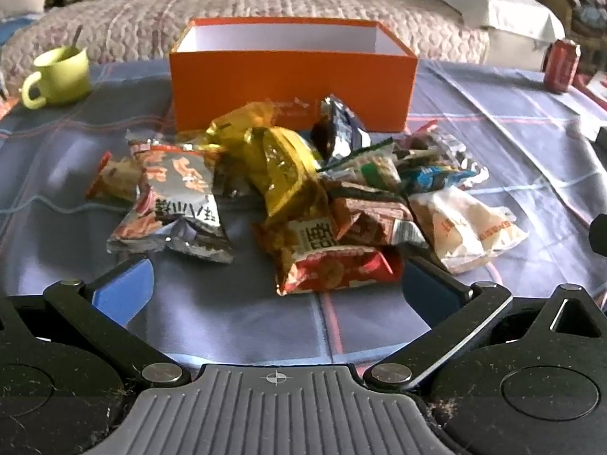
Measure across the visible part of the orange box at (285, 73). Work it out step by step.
Physical size ~ 28.0 cm
Endpoints: (171, 73), (415, 75)
Size in the image = sqrt((415 - 171)**2 + (75 - 73)**2) = 244 px
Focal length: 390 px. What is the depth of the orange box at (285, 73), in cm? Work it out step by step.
Depth = focal length * physical size / size in the image = 390 * 28.0 / 244 = 44.8 cm
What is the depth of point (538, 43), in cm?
111.4
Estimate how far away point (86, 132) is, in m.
0.463
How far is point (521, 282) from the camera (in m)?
0.281
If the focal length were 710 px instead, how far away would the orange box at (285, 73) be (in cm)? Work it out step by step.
Depth = focal length * physical size / size in the image = 710 * 28.0 / 244 = 81.5 cm
